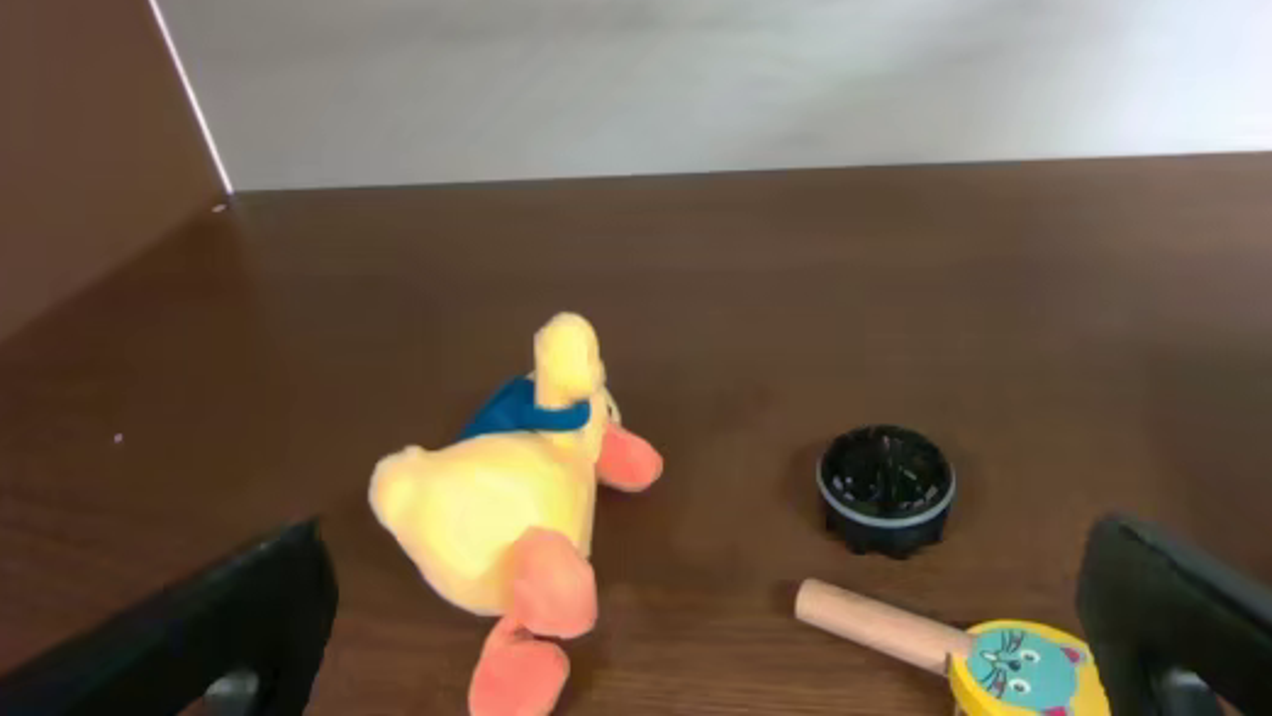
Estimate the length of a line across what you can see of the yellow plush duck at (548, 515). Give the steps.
True span: about 10.3 cm
Edge pixels: (427, 579), (658, 459)
Span in the image = sqrt((658 - 427)^2 + (579 - 459)^2) = 260 px
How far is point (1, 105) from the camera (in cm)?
52.2
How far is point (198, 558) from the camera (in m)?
0.336
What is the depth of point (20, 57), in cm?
53.6
